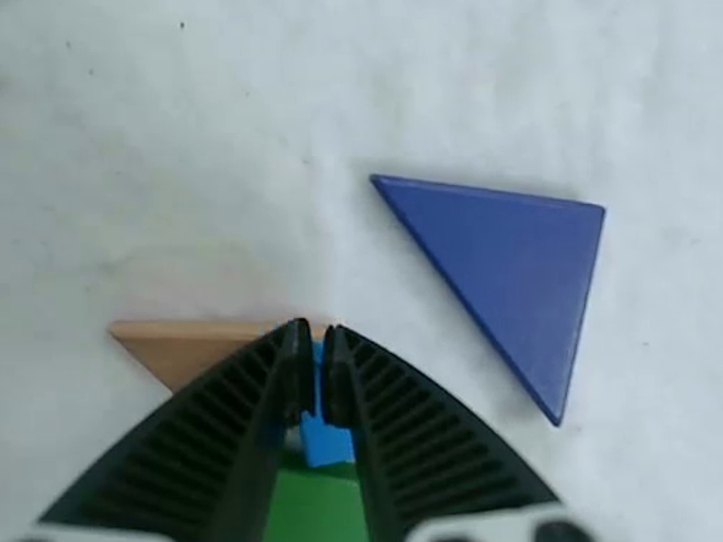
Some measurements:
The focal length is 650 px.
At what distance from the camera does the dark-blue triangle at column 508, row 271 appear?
around 0.13 m

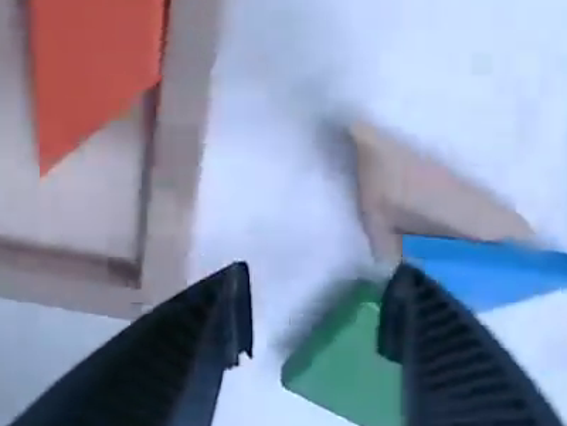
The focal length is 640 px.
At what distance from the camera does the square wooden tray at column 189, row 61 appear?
around 0.12 m

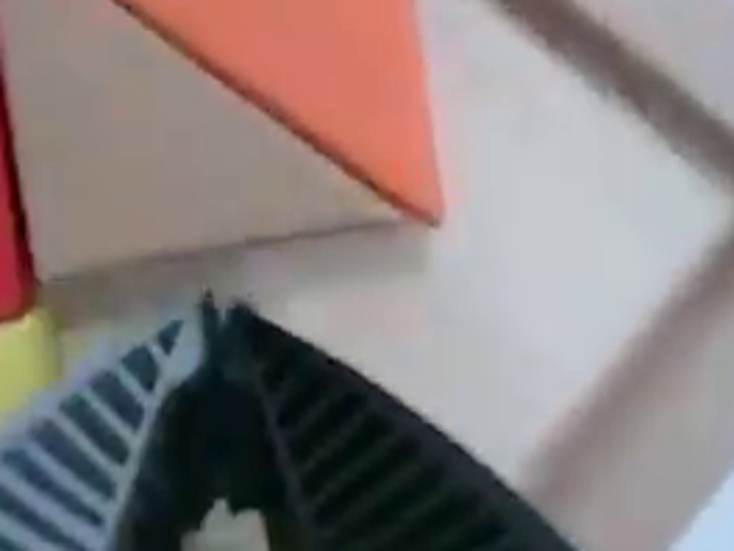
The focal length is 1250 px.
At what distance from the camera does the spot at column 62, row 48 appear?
around 0.11 m

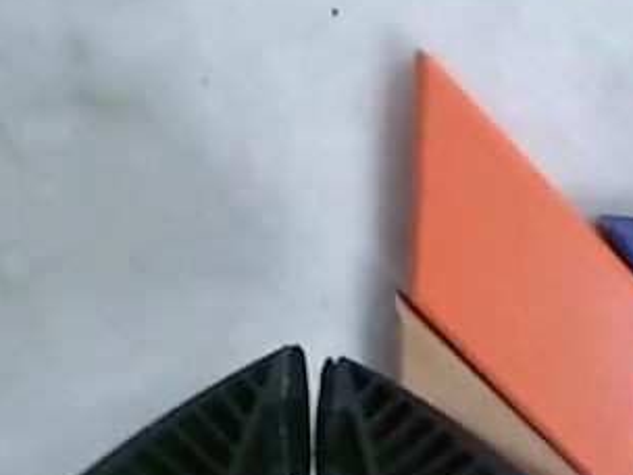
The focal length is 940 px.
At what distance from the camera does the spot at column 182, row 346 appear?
around 0.14 m

